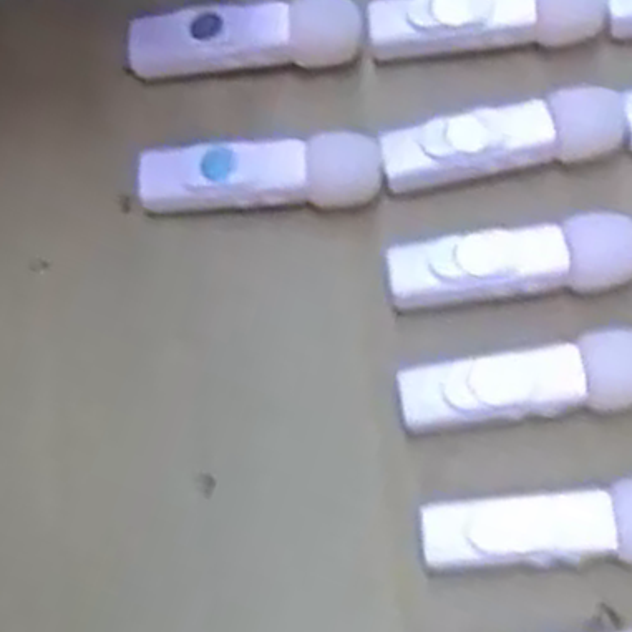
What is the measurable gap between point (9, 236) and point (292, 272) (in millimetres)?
79

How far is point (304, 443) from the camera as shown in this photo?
338 mm

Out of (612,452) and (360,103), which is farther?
(360,103)

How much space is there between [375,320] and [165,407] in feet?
0.196

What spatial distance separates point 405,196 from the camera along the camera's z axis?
0.352 meters

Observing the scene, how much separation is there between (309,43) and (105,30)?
0.063 m

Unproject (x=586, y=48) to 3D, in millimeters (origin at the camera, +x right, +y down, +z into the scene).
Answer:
(75, -74, 363)

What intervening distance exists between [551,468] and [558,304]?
43mm

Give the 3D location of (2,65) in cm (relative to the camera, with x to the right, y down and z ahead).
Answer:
(-9.1, -7.2, 37.5)

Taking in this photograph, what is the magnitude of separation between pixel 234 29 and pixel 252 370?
0.313 ft

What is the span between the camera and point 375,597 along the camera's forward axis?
32.5 centimetres

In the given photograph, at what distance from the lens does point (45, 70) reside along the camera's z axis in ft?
1.230

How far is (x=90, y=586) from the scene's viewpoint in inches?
12.98

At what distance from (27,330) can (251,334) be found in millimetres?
60

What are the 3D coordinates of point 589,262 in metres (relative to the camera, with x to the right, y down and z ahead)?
(0.070, -0.014, 0.334)

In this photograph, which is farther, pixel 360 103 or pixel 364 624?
pixel 360 103

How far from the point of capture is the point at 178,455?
0.339 m

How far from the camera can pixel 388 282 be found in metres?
0.341

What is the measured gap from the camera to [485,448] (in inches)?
13.27

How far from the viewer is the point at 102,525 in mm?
335

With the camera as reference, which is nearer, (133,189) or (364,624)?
(364,624)
